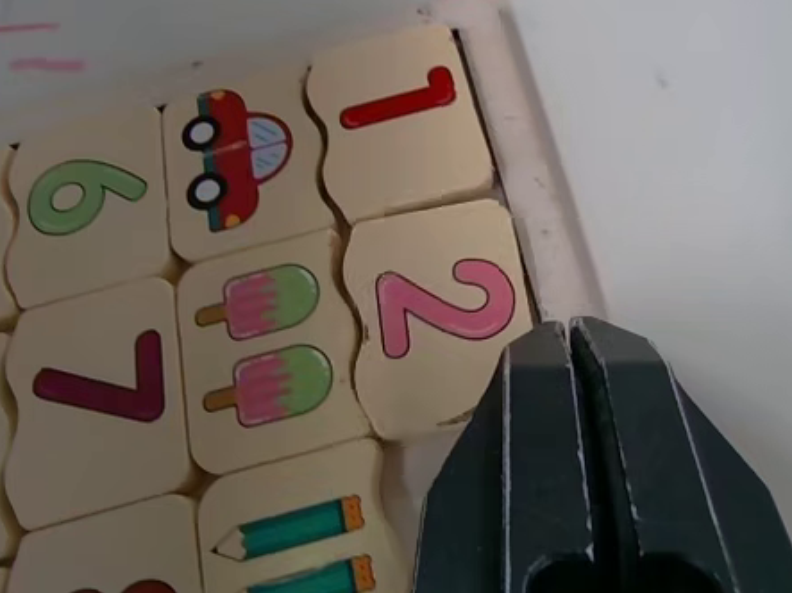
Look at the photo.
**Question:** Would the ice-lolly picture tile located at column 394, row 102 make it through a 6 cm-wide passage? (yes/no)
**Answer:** Yes.

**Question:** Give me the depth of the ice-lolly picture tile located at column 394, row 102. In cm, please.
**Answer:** 12.3 cm.

